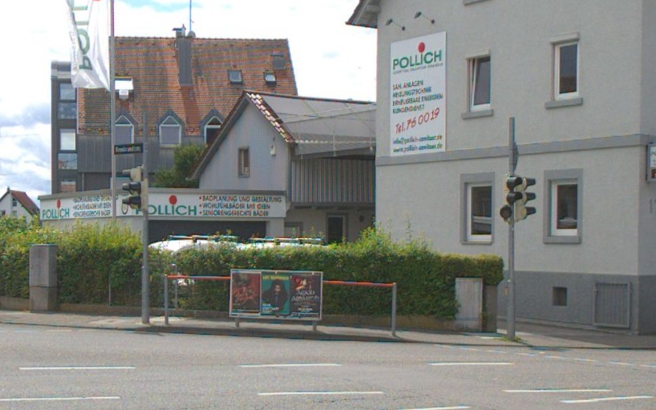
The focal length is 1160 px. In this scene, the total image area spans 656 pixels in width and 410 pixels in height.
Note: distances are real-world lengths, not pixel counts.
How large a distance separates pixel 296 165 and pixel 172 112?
2482 centimetres

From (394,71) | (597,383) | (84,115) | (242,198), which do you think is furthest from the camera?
(84,115)

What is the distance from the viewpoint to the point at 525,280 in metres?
29.3

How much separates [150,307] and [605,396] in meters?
13.1

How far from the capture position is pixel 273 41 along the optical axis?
67781 millimetres

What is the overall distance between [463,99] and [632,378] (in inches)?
641

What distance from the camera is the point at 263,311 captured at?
23.2 metres

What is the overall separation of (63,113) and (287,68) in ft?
42.4

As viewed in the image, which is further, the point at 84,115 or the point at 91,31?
the point at 84,115

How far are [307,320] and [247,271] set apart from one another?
6.68 ft

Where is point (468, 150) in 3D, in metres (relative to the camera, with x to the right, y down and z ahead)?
(3.64, -1.34, 31.00)

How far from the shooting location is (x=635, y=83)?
88.4 ft

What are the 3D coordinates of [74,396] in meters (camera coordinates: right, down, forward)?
(-2.49, 1.80, 11.15)

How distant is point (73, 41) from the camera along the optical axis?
34015 mm

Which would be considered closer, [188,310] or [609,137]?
[188,310]

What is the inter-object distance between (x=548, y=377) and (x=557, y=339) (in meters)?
8.86

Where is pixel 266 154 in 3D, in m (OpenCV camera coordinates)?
(-2.04, -1.59, 38.45)

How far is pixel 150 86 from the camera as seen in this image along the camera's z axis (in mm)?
63414

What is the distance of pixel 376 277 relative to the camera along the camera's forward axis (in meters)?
24.6

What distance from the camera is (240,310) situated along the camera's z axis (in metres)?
23.3

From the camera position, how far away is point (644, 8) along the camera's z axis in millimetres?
26878

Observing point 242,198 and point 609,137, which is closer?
point 609,137

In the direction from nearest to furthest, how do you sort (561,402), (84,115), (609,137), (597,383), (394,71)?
(561,402) → (597,383) → (609,137) → (394,71) → (84,115)
